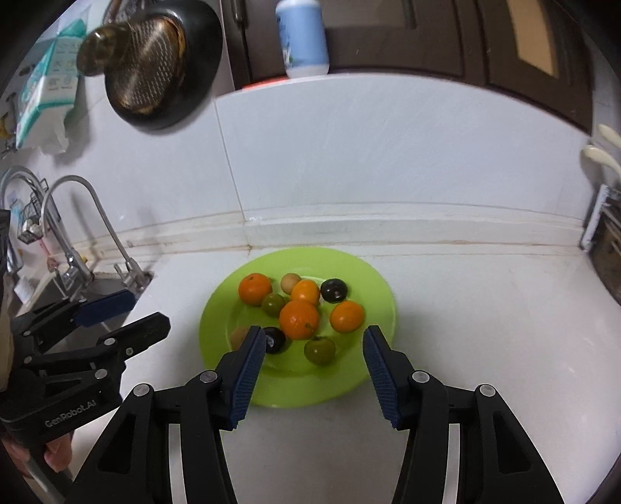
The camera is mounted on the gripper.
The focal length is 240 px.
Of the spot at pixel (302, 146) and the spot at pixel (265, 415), the spot at pixel (265, 415) is lower.
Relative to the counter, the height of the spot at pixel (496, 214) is 0.05 m.
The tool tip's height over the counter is 0.11 m.
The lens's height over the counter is 0.22 m.
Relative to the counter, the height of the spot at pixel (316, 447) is 0.00 m.
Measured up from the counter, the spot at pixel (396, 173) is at 0.11 m.
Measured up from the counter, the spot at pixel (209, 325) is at 0.02 m.
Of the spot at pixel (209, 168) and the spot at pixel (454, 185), the spot at pixel (209, 168) is higher.
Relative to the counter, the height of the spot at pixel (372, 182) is 0.09 m.
